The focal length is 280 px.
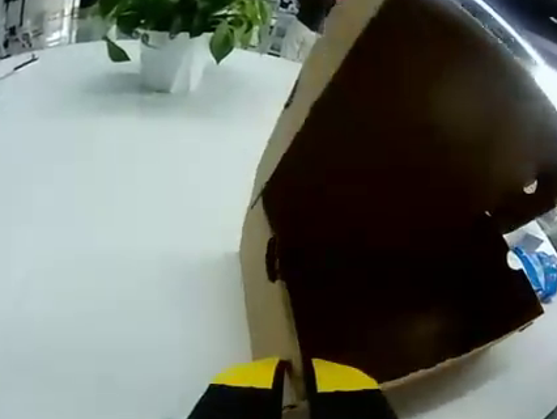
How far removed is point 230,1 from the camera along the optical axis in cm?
38.2

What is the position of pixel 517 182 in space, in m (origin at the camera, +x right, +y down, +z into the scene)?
(0.227, -0.032, 0.190)

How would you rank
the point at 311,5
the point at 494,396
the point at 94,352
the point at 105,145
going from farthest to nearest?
1. the point at 311,5
2. the point at 105,145
3. the point at 494,396
4. the point at 94,352

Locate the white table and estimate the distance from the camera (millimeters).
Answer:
(63, 232), 211 millimeters

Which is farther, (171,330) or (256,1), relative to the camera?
(256,1)

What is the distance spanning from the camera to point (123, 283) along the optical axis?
0.651ft

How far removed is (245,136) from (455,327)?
1.272 feet

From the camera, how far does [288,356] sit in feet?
0.344

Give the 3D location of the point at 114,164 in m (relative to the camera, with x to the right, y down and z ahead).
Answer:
(-0.205, -0.060, 0.298)

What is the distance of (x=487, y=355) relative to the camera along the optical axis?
0.224 metres

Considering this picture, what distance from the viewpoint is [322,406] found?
6.6cm

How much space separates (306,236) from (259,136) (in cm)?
24.5

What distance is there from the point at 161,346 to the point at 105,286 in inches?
2.83

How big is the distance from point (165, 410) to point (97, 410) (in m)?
0.052

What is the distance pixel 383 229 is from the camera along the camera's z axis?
0.238 meters

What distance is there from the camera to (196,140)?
14.79 inches

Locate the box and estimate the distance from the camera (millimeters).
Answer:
(415, 193), 204 millimeters

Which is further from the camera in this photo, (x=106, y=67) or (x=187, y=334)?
(x=106, y=67)

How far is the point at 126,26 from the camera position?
1.184 ft
